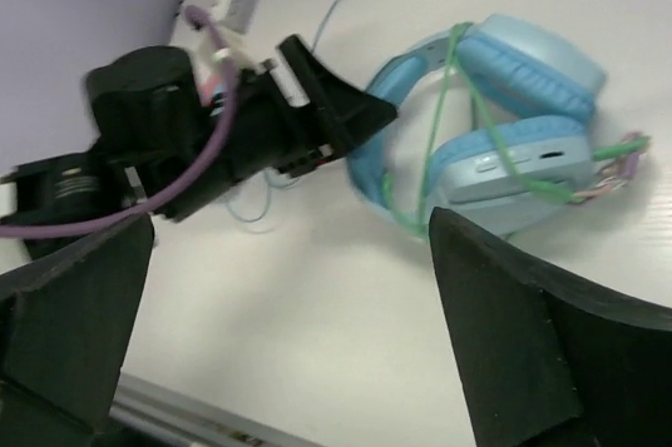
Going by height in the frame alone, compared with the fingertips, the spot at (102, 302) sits lower.
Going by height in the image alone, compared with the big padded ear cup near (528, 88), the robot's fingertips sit lower.
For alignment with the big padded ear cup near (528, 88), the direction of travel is right.
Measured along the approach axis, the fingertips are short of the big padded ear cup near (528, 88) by 174 mm.
